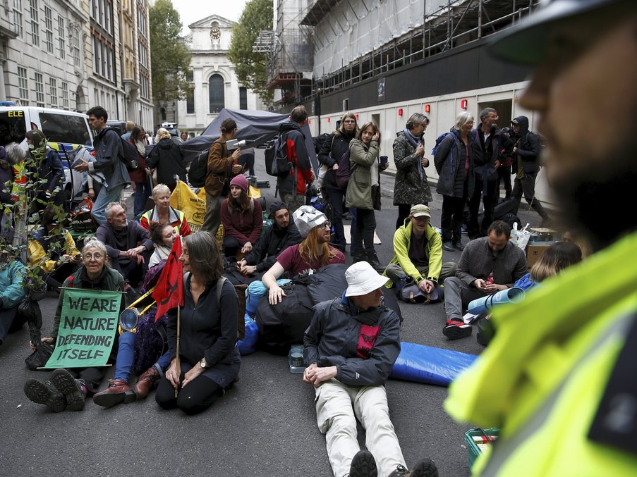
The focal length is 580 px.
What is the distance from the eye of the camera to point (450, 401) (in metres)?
0.73

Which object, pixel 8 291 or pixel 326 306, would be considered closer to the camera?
pixel 326 306

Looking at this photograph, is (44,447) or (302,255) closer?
(44,447)

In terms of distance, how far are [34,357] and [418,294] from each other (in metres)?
3.97

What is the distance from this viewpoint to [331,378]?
4013 millimetres

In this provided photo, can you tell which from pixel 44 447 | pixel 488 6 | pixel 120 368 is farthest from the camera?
pixel 488 6

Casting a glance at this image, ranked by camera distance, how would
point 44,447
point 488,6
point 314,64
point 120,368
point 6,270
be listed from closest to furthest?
point 44,447
point 120,368
point 6,270
point 488,6
point 314,64

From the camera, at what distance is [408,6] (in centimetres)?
2171

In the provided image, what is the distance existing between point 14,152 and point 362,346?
6.27 metres

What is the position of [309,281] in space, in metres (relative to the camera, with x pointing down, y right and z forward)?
(0.41, -0.09, 5.46)

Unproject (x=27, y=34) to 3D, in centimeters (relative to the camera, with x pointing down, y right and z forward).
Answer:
(-813, -1158, 2282)

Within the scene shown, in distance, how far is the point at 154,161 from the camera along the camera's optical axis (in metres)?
9.89

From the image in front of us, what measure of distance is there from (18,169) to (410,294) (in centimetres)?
420

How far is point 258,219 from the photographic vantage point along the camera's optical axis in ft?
24.9

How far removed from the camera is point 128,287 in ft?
19.2

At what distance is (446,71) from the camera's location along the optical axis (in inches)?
654

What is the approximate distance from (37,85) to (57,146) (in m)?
16.0

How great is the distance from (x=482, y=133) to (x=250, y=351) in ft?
18.0

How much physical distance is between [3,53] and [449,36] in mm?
15367

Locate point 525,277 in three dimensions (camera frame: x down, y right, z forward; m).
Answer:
(0.38, 2.00, 5.62)

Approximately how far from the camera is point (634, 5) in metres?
0.59

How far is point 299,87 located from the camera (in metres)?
44.4

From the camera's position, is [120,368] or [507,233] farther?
[507,233]
